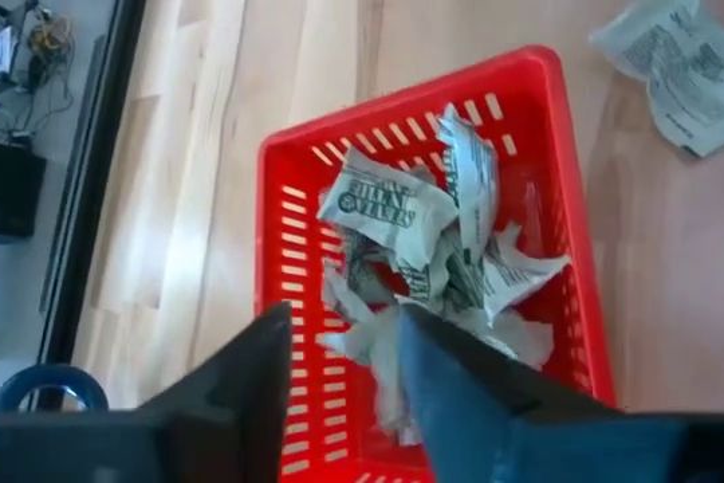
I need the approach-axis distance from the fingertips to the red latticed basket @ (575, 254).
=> about 0.9 cm
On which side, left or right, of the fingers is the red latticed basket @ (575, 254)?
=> right
